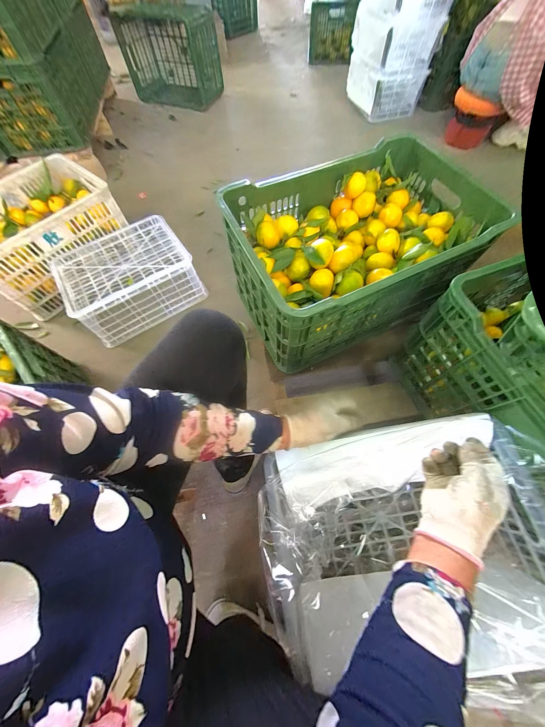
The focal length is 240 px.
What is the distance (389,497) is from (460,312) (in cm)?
38.6

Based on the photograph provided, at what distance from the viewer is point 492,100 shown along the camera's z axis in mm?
1208

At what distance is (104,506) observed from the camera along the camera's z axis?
0.196 meters

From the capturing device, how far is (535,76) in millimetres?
1061

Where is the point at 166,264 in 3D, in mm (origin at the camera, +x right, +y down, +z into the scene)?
(-364, -341, 839)

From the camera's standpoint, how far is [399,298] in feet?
1.874

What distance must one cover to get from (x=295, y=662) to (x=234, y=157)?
2.015 meters

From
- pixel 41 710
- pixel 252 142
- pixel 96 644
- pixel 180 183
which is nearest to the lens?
pixel 41 710

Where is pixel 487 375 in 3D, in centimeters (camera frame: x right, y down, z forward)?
(36.9, 2.0, 42.0)

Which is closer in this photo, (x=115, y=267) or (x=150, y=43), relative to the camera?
(x=115, y=267)

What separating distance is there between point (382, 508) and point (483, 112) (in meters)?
1.917

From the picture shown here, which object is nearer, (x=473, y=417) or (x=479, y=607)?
(x=479, y=607)

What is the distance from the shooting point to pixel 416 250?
1.679 feet

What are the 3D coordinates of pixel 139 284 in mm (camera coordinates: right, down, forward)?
(-422, -251, 778)

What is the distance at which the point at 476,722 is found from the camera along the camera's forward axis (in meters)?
0.398

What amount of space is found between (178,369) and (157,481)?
163 mm

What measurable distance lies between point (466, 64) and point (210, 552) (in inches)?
93.16

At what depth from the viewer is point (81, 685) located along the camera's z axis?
136 millimetres

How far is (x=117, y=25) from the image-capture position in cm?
148.5

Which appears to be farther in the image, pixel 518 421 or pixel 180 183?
pixel 180 183

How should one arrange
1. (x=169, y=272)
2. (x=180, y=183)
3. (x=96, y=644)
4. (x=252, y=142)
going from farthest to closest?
(x=252, y=142)
(x=180, y=183)
(x=169, y=272)
(x=96, y=644)

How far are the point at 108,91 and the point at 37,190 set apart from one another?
161.2 cm

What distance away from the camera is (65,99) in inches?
43.82
